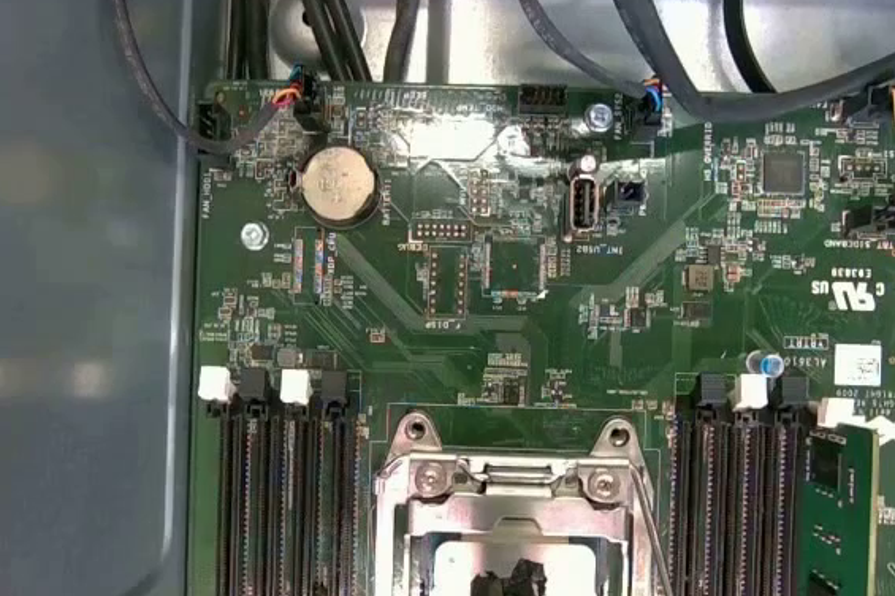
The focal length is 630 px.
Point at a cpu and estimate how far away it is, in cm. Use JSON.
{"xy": [449, 579], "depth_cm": 16.5}
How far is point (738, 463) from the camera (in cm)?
17.0
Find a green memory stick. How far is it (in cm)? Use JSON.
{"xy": [832, 573], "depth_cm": 15.4}
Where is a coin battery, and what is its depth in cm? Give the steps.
Position in the image: (338, 186)
Endpoints: (308, 155), (368, 216)
Apparent span = sqrt((368 - 308)^2 + (216 - 155)^2) = 86 px
Real span ≈ 2.3 cm
Depth = focal length * real span / apparent span = 630 * 2.3 / 86 = 16.8 cm
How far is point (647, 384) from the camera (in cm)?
17.5
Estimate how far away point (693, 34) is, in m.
0.19
